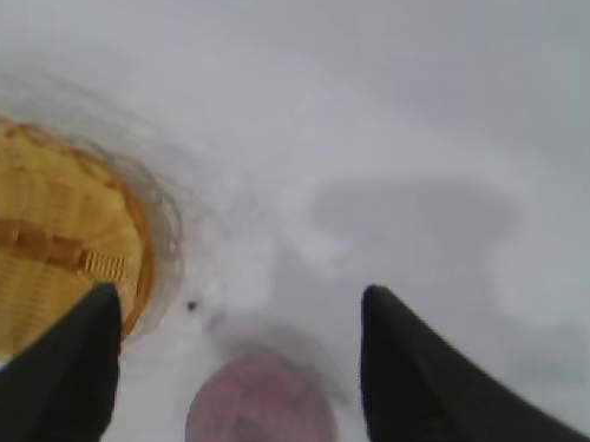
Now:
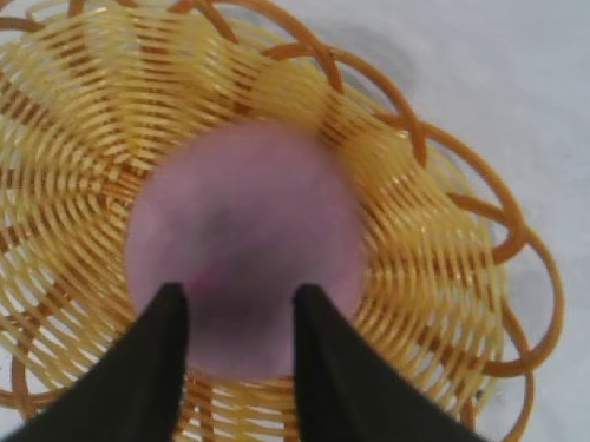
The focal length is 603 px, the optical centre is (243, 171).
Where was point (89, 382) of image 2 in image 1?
on the gripper
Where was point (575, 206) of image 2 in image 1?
[218, 194]
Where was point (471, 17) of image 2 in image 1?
[147, 106]
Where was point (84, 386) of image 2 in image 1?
on the gripper
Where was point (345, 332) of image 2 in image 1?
on the gripper
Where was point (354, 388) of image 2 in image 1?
on the gripper
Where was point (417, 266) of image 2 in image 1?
[108, 237]
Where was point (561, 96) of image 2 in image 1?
[199, 136]
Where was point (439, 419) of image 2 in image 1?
on the gripper
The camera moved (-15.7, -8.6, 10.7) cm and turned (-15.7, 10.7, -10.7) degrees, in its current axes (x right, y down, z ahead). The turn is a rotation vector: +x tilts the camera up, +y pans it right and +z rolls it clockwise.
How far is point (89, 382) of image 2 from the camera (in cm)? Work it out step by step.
In image 1: it moves with the camera, so can't triangulate
Estimated depth ≈ 8.4 cm
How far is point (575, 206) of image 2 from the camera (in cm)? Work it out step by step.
In image 1: (218, 194)
Lens distortion: small
Without the rotation = (218, 194) rotated by (15.7, -10.7, 10.7) degrees = (112, 8)
Shift in x = 112 - 575 = -463 px
Pixels from centre = 112 - 243 = -131 px
Depth = (focal length · move right - pixels from centre · move ahead) / shift = (603 · (-15.7) - (-131) · 10.7) / (-463) = (-9467.1 - (-1401.7)) / (-463) = -8065.4 / (-463) = 17.4 cm
